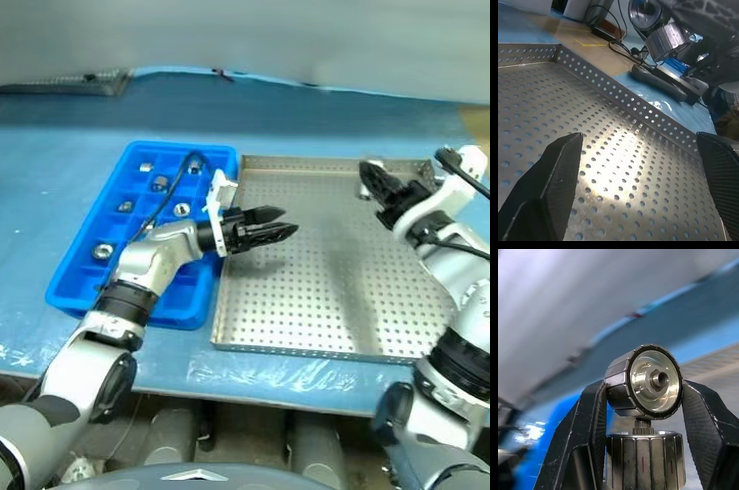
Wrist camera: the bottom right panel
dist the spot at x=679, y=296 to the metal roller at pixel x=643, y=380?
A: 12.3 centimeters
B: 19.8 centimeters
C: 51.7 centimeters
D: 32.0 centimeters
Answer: C: 51.7 centimeters
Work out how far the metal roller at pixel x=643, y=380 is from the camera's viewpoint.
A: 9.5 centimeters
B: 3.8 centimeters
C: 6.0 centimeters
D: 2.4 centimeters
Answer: A: 9.5 centimeters
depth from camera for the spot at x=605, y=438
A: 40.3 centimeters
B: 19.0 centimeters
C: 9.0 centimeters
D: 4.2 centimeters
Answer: C: 9.0 centimeters
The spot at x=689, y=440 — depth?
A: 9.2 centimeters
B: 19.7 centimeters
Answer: A: 9.2 centimeters
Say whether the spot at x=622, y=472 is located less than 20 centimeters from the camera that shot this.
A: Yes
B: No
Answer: A: Yes
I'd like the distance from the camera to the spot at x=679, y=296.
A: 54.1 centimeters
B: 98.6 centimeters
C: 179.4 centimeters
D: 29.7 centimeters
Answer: A: 54.1 centimeters
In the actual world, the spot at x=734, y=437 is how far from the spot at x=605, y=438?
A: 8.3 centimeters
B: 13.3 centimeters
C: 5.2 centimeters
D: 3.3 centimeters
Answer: C: 5.2 centimeters
